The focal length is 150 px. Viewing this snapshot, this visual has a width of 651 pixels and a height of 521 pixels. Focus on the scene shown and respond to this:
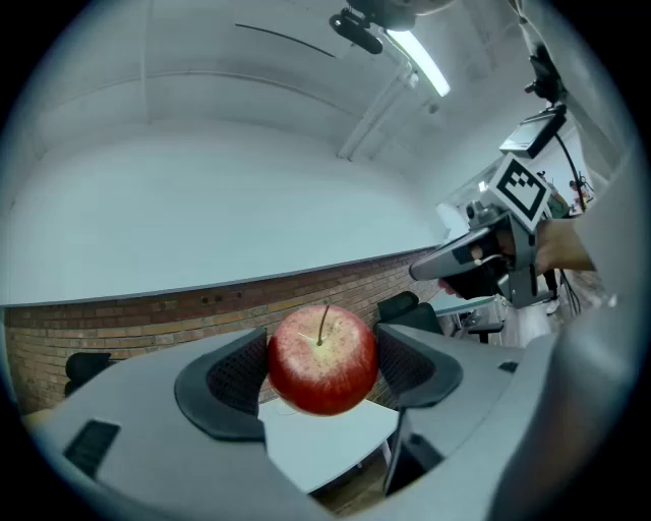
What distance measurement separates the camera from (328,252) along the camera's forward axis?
1.036 m

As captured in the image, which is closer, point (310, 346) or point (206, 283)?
point (310, 346)

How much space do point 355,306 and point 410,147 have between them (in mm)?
2956

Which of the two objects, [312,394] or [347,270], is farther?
[347,270]

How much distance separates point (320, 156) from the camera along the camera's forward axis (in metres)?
1.544

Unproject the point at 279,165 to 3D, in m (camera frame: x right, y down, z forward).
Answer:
(-0.390, -0.792, 1.165)

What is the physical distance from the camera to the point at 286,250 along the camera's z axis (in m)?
0.892

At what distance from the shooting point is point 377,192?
179.6 cm

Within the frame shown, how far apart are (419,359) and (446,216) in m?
3.807

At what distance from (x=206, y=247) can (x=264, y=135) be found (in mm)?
1319

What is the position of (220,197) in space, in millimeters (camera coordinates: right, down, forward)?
(-640, -368, 797)

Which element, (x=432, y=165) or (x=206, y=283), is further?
(x=432, y=165)

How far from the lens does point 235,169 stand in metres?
0.930

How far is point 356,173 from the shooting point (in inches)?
68.68

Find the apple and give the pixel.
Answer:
(322, 359)

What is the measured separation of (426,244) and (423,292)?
0.695 m

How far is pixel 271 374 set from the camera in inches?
2.86

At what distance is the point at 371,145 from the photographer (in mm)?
2004
